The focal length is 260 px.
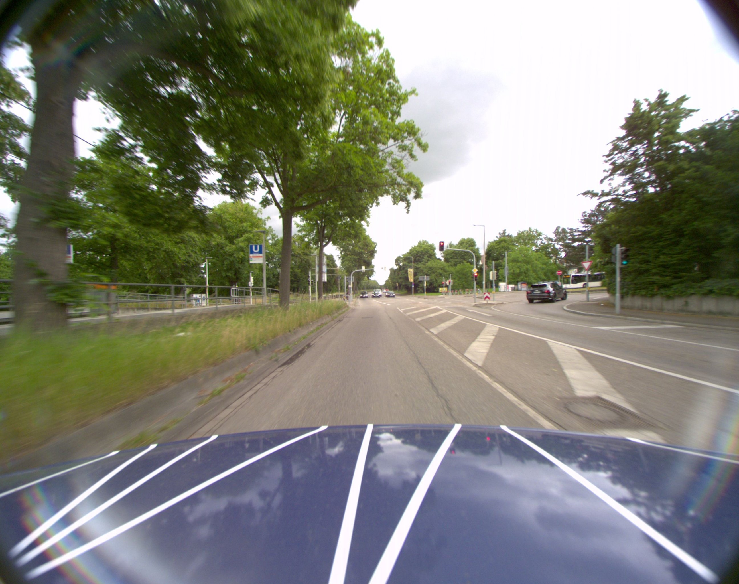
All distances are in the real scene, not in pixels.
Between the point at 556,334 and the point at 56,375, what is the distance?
37.0 feet

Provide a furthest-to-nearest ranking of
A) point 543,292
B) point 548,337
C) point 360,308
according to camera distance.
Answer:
point 360,308, point 543,292, point 548,337

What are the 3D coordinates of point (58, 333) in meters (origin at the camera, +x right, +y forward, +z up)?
(-4.68, 3.89, -0.58)

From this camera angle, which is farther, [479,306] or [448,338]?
[479,306]

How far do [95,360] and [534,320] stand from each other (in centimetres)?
1440

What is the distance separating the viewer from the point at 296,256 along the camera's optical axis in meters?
54.7

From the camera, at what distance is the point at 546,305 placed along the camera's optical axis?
19742mm

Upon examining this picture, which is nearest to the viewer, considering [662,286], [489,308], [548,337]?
[548,337]

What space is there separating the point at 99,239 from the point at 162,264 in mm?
27338

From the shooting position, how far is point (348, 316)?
18476 millimetres

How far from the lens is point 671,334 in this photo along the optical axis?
807cm

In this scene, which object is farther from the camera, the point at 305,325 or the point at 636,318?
the point at 636,318

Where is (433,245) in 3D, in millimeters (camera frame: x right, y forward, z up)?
(19027, 78629, 14820)

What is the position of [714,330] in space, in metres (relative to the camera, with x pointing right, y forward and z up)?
(11.05, 8.33, -1.13)

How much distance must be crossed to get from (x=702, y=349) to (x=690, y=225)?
29.2 ft

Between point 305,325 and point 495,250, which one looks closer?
point 305,325

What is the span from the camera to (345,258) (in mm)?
54815

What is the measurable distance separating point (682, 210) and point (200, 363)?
18.1 m

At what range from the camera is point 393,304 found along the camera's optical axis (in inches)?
1088

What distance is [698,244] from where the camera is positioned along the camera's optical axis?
34.7 ft

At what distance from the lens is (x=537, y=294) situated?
21.5 meters

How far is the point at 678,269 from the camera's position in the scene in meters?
11.6

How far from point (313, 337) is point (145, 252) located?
63.8 ft
